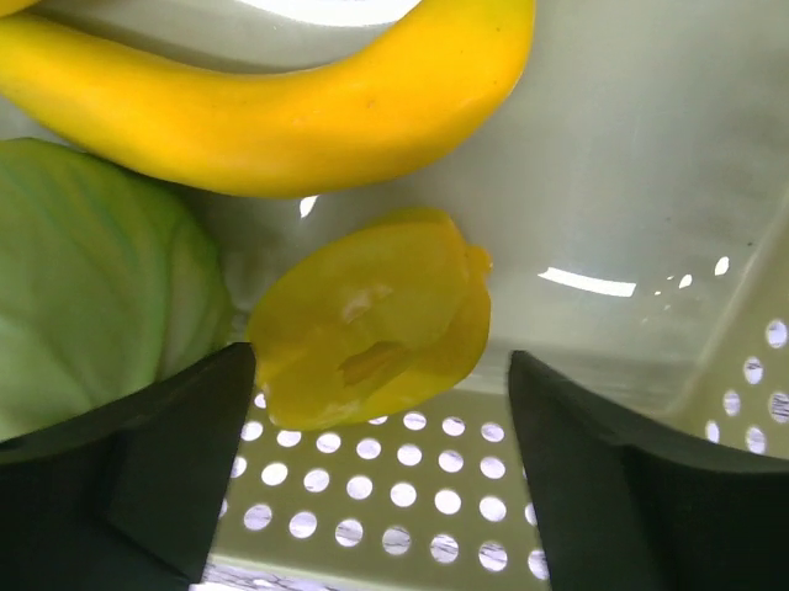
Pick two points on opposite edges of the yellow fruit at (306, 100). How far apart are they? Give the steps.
True size ~ 12.2 cm
Opposite edges: (25, 110), (508, 93)
Apparent size = sqrt((508 - 25)**2 + (110 - 93)**2) = 483 px
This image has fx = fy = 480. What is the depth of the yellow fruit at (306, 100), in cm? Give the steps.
Depth = focal length * true size / apparent size = 480 * 12.2 / 483 = 12.1 cm
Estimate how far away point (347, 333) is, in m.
0.141
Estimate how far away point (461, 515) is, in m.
0.160
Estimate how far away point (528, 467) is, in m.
0.126
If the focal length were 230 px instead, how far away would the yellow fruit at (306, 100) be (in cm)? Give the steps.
Depth = focal length * true size / apparent size = 230 * 12.2 / 483 = 5.8 cm
